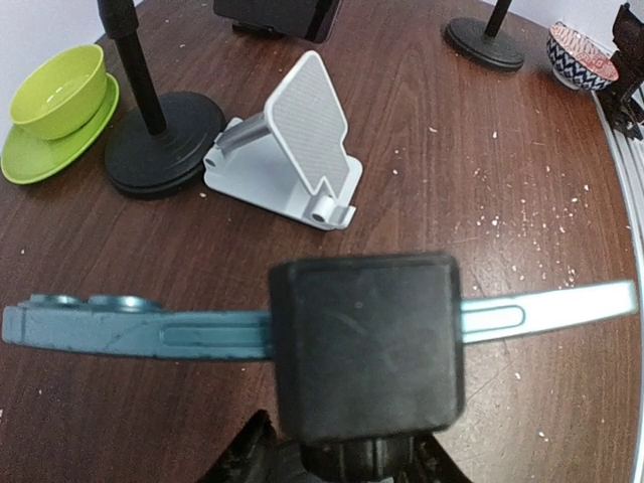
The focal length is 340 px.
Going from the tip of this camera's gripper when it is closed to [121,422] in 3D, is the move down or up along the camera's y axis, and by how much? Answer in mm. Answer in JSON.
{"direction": "down", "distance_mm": 59}

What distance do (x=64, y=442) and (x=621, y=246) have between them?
1.680ft

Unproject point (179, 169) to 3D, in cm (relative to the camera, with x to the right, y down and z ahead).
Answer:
(-11.3, -6.1, 23.1)

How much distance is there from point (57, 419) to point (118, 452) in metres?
0.056

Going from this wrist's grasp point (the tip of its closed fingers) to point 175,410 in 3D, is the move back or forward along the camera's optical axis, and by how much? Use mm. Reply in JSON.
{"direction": "forward", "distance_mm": 89}

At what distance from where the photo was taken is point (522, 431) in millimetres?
189

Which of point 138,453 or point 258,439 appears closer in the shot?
point 258,439

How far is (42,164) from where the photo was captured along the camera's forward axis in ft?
0.775

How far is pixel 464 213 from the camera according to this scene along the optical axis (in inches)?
9.97

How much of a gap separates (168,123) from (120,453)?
0.251 metres

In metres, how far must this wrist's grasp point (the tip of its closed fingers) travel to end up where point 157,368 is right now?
0.152

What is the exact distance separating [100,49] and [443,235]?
1.174ft

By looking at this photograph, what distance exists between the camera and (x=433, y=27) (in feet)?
1.215

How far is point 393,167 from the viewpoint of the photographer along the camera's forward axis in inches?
10.45

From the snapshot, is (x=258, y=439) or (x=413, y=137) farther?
(x=413, y=137)

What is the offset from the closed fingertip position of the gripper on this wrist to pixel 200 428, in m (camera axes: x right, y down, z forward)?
(-0.082, 0.056, 0.086)

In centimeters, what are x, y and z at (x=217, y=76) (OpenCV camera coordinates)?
(-11.4, -17.6, 29.7)

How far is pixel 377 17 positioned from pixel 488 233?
1.048ft

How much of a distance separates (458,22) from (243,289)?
16.67 inches

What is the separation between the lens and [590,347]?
0.216 metres

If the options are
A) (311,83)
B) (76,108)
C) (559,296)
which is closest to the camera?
(559,296)

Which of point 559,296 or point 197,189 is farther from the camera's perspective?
point 197,189

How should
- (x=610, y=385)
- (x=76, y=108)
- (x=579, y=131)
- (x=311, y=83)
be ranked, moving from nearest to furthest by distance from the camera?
(x=311, y=83) < (x=610, y=385) < (x=76, y=108) < (x=579, y=131)

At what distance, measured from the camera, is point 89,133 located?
251 millimetres

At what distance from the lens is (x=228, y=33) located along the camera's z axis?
0.333 meters

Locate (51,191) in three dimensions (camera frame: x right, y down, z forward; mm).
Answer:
(-257, -55, 235)

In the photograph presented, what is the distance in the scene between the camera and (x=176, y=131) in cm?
24.2
